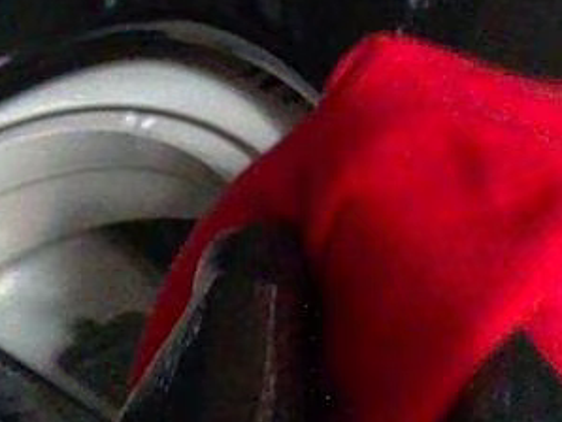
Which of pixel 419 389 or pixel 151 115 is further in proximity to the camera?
pixel 151 115

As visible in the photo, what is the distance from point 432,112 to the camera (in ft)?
0.26

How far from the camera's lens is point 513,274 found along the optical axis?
62 mm

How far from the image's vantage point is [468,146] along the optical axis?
74 mm

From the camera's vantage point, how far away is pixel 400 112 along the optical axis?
7.9 centimetres

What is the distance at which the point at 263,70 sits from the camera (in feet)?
0.96

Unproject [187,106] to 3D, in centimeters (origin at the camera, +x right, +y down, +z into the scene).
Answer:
(-4.2, -4.7, 34.0)

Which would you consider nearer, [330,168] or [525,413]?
[525,413]

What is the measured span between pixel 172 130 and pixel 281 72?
97mm

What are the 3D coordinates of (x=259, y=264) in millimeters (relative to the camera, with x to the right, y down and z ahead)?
(-2, 5, 70)

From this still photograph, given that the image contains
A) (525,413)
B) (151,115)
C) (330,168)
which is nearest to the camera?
(525,413)

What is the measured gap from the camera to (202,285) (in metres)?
0.07

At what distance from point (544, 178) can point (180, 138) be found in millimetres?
294

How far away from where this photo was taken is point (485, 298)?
6.1 centimetres

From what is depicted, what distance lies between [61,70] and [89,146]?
0.146 ft

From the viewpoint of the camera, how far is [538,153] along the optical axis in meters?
0.07

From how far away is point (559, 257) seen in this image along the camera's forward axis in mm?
65

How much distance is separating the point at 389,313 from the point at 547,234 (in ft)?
0.05

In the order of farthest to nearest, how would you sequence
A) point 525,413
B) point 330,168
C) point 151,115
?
point 151,115 > point 330,168 > point 525,413

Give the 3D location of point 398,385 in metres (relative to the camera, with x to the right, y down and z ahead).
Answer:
(0.010, 0.014, 0.062)
